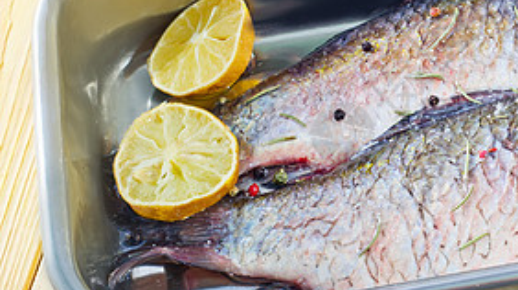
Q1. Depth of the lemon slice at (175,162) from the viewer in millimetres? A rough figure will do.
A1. 629

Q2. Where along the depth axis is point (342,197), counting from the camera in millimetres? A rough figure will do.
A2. 606

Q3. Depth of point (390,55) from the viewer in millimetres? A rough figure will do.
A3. 664

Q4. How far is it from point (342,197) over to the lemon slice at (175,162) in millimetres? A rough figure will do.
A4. 78

